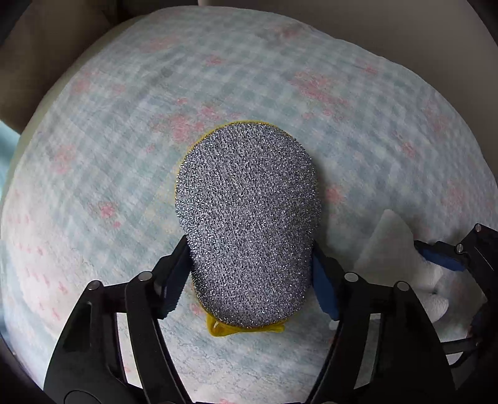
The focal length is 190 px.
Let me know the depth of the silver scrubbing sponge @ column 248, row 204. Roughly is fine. 0.10 metres
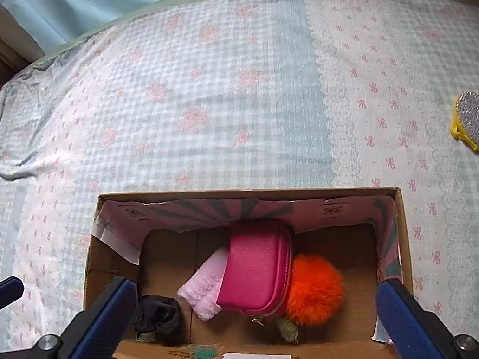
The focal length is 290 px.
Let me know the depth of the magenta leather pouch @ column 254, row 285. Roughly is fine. 0.26 metres
